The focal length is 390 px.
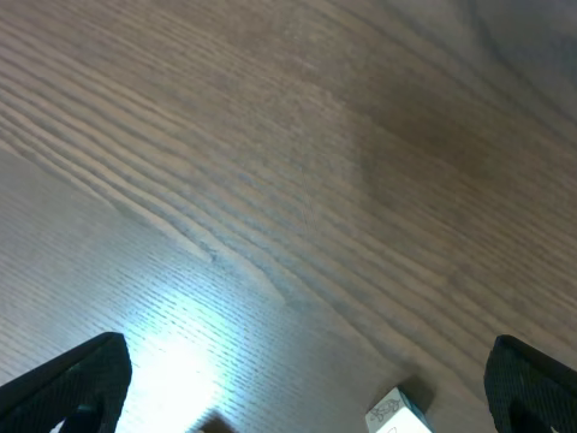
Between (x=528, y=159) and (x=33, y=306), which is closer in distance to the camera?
(x=528, y=159)

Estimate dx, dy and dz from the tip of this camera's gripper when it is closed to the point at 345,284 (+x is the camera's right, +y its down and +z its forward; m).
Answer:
(0.037, 0.014, 0.178)

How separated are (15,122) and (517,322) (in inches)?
15.20

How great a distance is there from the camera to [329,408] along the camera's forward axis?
0.896ft

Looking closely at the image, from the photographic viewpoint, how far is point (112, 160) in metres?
0.28

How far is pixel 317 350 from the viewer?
0.27 m

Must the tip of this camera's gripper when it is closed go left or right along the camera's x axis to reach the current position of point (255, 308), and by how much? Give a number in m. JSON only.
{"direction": "left", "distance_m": 0.026}

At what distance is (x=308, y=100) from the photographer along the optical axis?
0.28 meters

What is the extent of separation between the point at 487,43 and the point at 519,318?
19.4 cm

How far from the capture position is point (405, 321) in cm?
27.0

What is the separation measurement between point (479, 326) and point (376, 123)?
0.523 feet

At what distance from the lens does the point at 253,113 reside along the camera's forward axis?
0.28 meters

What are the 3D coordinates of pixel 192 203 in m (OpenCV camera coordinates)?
(-0.067, -0.009, 0.280)

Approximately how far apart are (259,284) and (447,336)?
0.450ft

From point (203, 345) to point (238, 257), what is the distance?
0.07 m

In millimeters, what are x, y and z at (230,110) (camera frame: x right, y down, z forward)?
(-41, -75, 279)

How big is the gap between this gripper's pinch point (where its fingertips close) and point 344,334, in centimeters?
18.8

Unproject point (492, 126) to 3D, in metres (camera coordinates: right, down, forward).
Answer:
(0.143, -0.063, 0.267)

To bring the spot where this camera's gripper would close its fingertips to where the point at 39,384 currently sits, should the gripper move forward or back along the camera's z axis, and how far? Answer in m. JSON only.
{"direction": "back", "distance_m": 0.027}

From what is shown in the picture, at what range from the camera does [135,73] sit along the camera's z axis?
28.3 cm

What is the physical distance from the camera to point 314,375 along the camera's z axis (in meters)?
0.27

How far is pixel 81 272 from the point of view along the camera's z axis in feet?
0.93

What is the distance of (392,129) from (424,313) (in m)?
0.13

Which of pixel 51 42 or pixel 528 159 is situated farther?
pixel 51 42
